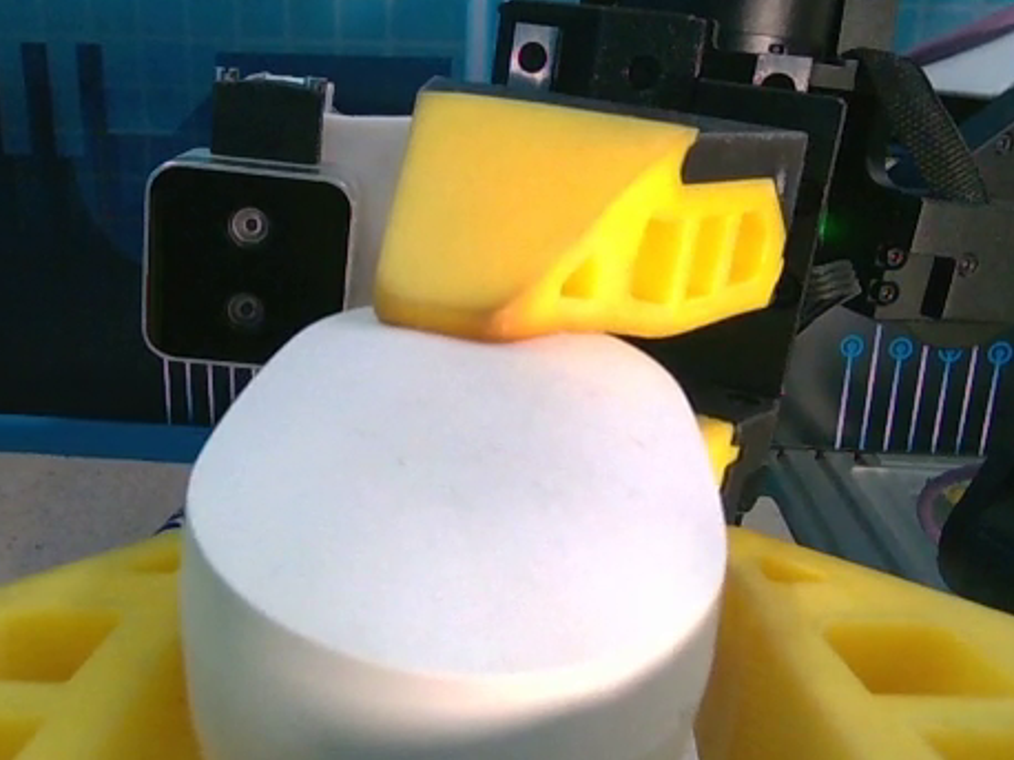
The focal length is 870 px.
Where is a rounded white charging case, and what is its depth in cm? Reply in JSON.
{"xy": [452, 570], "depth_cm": 5.3}
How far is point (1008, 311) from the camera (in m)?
0.230
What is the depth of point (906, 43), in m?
0.599
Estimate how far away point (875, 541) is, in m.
0.549
